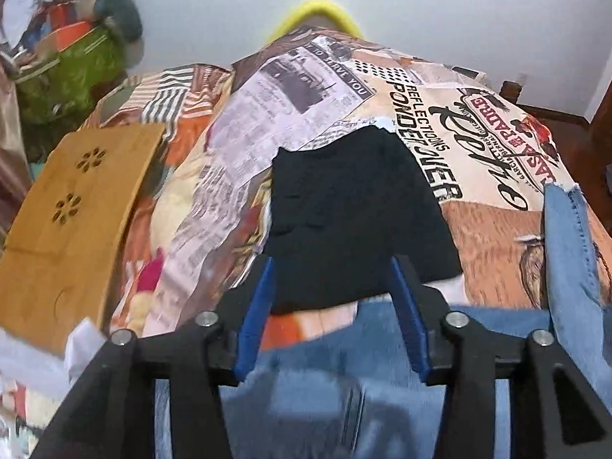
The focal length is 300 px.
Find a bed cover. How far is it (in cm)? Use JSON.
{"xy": [487, 157], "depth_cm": 48.6}
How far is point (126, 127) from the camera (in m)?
0.576
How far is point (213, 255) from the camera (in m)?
0.352
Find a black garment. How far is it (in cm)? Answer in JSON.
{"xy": [354, 201], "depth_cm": 37.8}
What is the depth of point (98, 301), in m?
0.314
